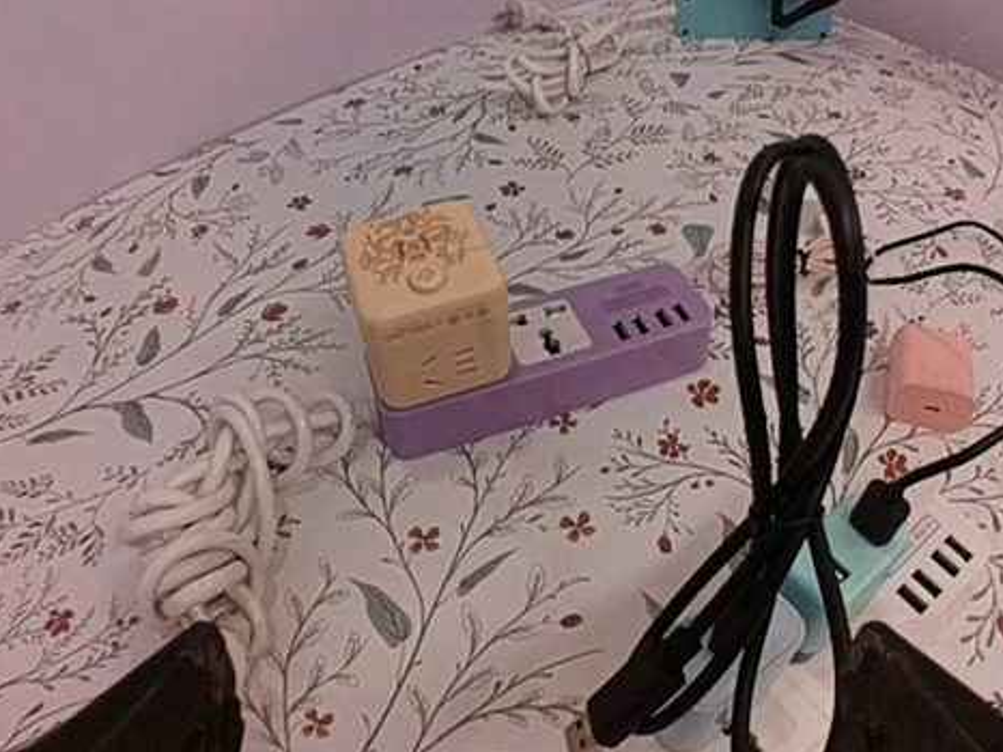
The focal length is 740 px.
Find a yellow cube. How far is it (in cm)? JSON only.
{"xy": [429, 291], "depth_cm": 26.2}
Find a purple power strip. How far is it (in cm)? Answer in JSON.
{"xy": [636, 330], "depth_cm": 32.9}
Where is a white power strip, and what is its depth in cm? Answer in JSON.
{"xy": [922, 597], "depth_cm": 22.2}
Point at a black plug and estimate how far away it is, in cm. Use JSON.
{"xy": [879, 513], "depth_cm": 18.8}
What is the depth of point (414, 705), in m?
0.232
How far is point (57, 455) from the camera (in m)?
0.314
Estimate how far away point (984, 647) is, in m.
0.230
